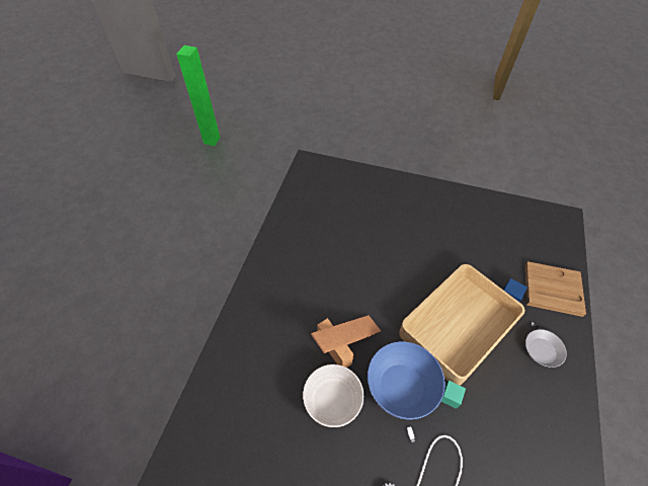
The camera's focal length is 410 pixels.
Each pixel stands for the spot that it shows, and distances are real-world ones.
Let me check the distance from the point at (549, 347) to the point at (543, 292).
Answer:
Around 16.0 cm
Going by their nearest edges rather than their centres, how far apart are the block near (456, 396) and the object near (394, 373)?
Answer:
Around 1.0 cm
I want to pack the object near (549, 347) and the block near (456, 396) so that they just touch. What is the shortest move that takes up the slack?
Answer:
Around 19.8 cm
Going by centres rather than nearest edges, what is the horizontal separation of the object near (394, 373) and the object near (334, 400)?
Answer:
Around 17.0 cm
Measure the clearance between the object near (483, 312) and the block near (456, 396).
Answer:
Around 0.9 cm
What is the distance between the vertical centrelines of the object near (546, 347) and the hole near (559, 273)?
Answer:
Around 24.7 cm
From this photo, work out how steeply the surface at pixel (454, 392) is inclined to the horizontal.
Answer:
Around 0°
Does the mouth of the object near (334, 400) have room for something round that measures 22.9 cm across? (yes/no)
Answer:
No
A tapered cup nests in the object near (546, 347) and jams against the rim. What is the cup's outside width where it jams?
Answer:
Around 9.5 cm
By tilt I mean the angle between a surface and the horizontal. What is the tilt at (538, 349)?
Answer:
Around 0°
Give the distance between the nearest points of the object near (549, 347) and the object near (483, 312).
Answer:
Around 4.0 cm
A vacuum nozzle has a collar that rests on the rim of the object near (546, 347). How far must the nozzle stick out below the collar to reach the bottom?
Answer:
Around 2.0 cm
